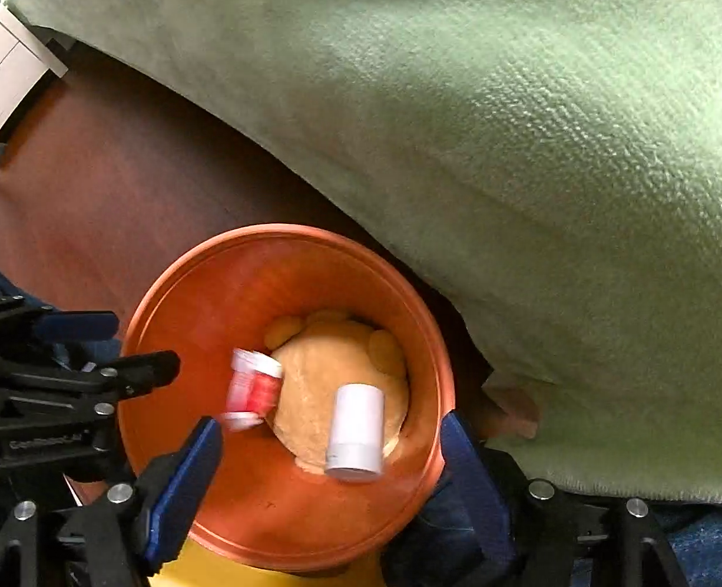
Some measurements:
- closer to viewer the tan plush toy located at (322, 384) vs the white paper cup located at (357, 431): the white paper cup
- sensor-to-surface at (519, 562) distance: 2.2 inches
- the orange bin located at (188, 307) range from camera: 10.4 inches
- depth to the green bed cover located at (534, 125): 3.3 inches
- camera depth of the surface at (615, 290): 4.0 inches
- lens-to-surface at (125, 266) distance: 21.9 inches
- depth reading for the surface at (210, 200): 22.2 inches
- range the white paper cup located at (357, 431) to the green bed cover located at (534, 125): 10.8 inches
